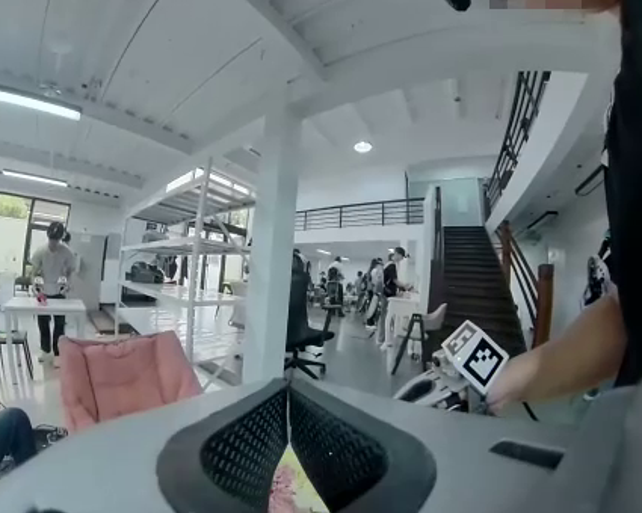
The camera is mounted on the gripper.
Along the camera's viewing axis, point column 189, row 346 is 123 centimetres out.
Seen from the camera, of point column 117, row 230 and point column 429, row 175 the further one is point column 429, row 175.
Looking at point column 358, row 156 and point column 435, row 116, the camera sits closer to point column 435, row 116.
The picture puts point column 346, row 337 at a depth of 389 centimetres.
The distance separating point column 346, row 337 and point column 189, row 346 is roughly 308 centimetres.
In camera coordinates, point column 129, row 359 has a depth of 84 centimetres.
